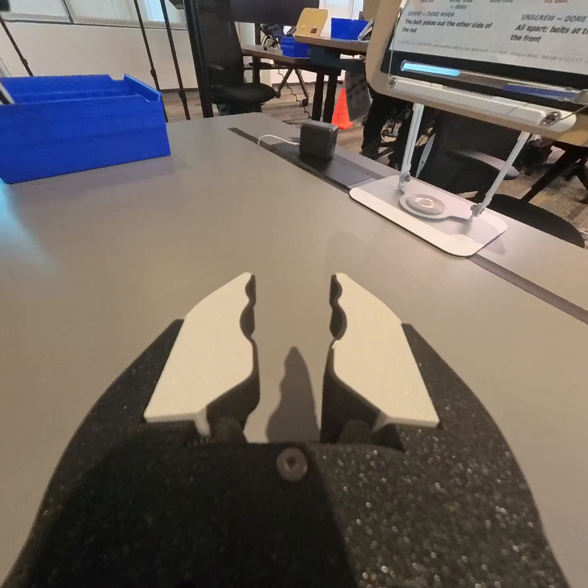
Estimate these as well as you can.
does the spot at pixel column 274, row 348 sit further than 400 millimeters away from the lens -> No.
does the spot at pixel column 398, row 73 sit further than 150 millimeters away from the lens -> Yes.
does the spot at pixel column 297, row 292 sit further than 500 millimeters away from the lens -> No.
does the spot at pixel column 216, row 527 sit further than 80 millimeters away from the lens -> No.
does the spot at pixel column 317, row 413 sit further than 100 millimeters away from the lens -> Yes.
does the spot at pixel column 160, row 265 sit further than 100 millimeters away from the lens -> Yes.
